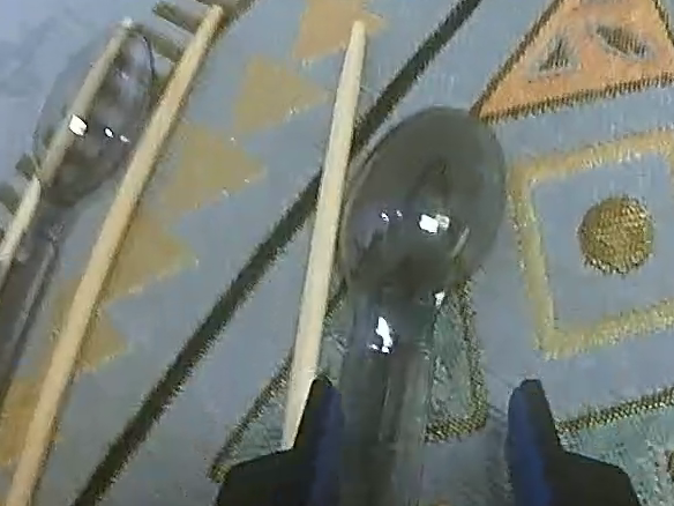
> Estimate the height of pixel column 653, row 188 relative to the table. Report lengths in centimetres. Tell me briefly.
It's 0.0 centimeters up.
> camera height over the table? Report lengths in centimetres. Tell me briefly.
It's 14.4 centimeters up.
